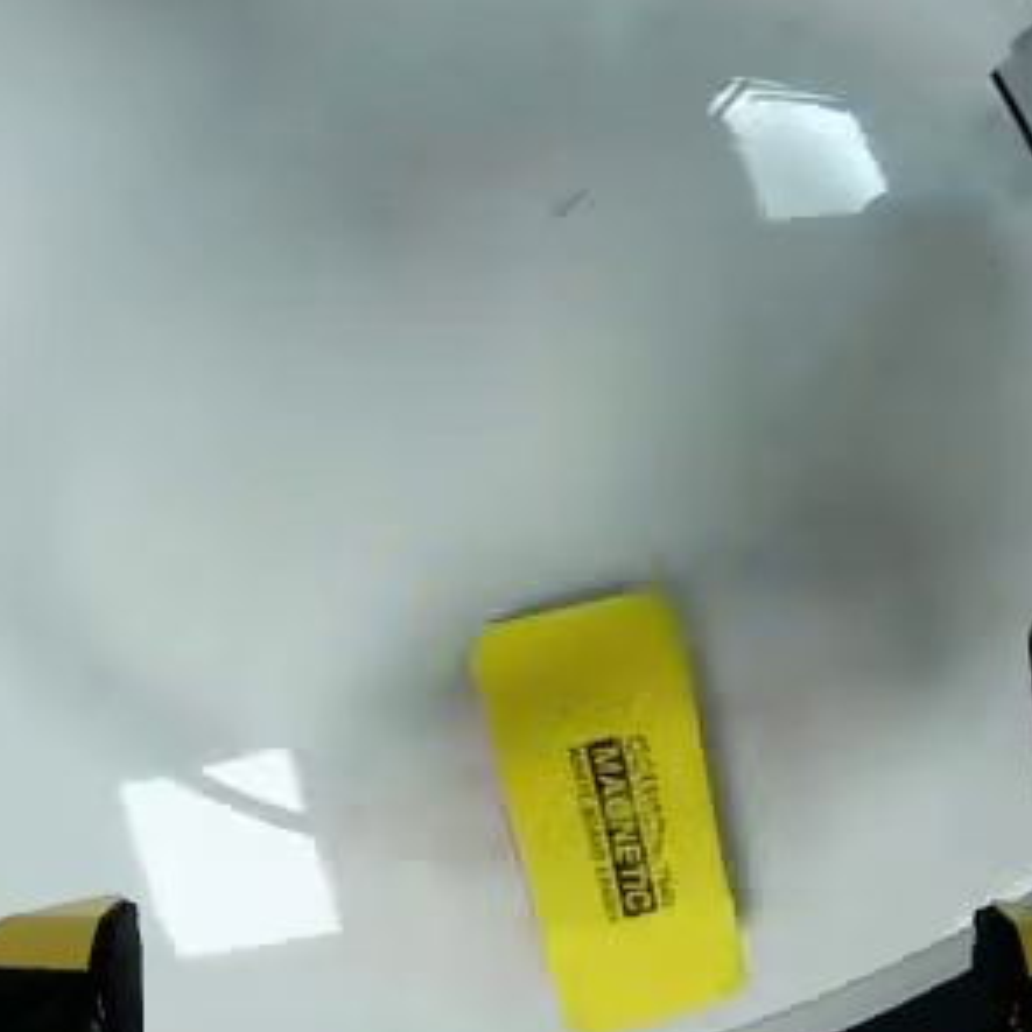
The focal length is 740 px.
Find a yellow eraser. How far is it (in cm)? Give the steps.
Pixel: (589, 683)
Endpoints: (517, 837), (707, 790)
Apparent span = √((707 − 517)² + (837 − 790)²) = 196 px
Actual span ≈ 4.7 cm
Distance from the camera = focal length × actual span ÷ apparent span = 740 × 4.7 ÷ 196 = 17.7 cm
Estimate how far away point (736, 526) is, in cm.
20.0
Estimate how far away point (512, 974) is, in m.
0.190
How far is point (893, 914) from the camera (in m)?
0.201
